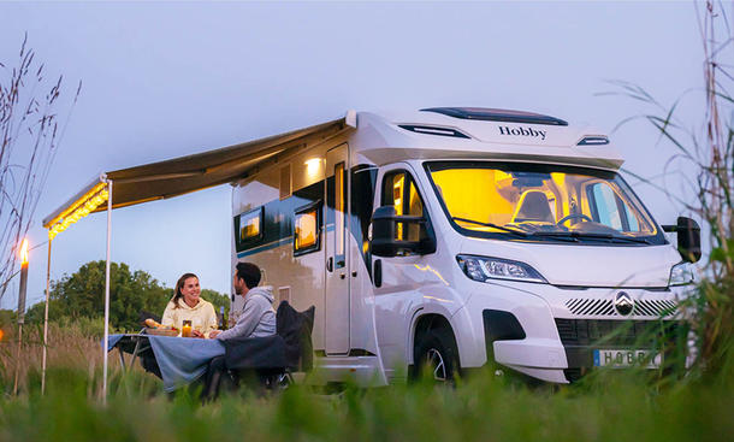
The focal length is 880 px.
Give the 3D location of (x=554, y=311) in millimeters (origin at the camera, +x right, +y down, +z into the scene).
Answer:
(1314, 634, 6176)

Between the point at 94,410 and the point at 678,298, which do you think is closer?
the point at 94,410

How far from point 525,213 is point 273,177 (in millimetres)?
3790

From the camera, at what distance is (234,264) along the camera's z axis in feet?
37.2

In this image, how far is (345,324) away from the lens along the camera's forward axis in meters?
8.05

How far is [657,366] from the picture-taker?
2.96 meters

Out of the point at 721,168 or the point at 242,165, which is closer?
the point at 721,168

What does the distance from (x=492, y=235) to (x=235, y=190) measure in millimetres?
5342

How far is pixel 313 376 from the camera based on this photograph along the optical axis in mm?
2590

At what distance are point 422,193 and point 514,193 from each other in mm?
817

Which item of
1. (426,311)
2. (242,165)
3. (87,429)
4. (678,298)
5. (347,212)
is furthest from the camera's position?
(242,165)

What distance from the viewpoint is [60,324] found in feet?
51.8

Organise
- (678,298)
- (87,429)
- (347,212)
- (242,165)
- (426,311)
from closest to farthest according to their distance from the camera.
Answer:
1. (87,429)
2. (678,298)
3. (426,311)
4. (347,212)
5. (242,165)

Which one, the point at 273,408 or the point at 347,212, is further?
the point at 347,212

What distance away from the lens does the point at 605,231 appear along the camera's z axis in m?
7.07

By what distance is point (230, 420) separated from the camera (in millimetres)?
2170

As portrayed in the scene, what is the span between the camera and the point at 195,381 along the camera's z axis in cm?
707

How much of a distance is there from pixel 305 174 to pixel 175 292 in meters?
2.16

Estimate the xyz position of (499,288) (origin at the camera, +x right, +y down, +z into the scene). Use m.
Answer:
(0.95, 0.48, 6.28)

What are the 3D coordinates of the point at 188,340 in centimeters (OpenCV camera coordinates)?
(-146, 97, 719)

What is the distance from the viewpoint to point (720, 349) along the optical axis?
2.89m

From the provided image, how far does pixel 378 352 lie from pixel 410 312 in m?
0.72

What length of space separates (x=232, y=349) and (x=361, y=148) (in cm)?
215
